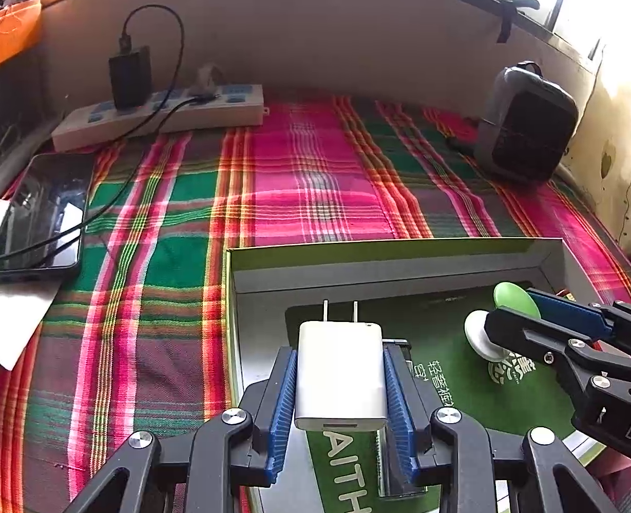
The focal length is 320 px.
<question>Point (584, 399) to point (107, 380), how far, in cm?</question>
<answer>~20.5 centimetres</answer>
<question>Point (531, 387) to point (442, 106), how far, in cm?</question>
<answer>~44.5 centimetres</answer>
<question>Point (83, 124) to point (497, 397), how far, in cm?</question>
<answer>~44.4 centimetres</answer>
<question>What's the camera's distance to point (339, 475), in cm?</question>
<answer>11.2 centimetres from the camera.</answer>
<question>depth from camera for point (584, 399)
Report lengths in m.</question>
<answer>Approximately 0.068 metres.</answer>
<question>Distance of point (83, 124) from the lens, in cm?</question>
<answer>Close to 26.0 centimetres.</answer>
